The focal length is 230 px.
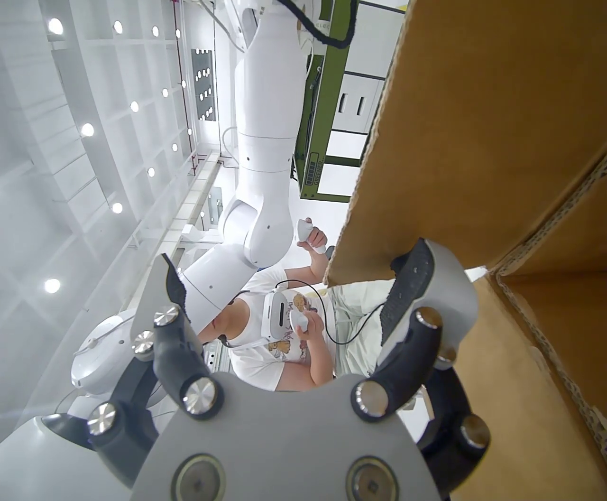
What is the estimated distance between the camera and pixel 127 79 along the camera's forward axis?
13.570 ft

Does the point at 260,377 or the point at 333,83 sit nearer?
the point at 333,83

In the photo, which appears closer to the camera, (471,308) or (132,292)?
(471,308)

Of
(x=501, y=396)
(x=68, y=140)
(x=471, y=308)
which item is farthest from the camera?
(x=68, y=140)

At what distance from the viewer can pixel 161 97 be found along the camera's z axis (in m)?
5.12

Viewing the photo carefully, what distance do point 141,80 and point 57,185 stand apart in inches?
112.50

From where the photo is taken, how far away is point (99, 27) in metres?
3.36

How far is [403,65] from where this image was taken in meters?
0.06

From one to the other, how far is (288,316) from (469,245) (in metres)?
0.73

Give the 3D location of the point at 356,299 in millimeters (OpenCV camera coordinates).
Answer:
(204, 195, 746)

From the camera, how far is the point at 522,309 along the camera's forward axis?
0.12 metres

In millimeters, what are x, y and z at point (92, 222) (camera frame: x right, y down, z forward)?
(-3529, -329, 3787)

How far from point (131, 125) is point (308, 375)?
5.67 m

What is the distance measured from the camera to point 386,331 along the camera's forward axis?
3.34 inches

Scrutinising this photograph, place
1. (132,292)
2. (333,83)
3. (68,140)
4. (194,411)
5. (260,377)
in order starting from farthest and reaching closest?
(132,292), (68,140), (260,377), (333,83), (194,411)

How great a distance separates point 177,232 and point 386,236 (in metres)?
5.83

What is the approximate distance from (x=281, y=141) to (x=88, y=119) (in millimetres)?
5203

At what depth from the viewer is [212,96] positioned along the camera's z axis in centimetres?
580.6

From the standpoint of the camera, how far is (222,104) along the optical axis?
5.66 meters

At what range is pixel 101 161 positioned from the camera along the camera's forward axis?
3933 mm

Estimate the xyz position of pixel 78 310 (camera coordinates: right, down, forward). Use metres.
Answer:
(-3.462, 1.124, 3.431)

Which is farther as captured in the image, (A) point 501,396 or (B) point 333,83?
(B) point 333,83

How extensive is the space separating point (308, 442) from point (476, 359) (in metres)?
0.17
